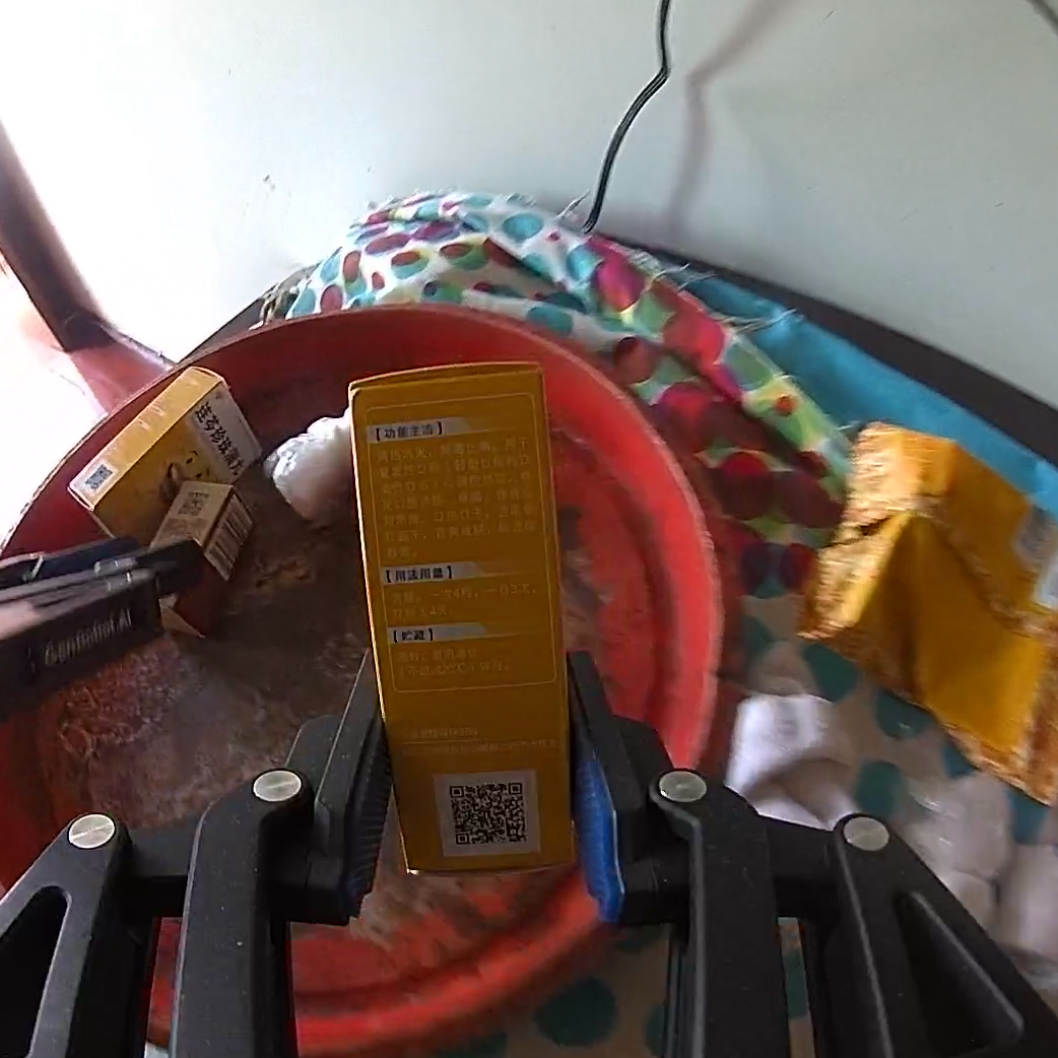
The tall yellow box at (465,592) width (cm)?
2.9 centimeters
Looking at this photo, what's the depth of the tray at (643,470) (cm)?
23.4 centimeters
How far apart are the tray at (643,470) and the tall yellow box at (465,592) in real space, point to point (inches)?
6.2 inches
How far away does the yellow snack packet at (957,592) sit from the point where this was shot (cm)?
16.5 centimeters
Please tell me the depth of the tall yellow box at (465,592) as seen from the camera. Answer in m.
0.094 meters
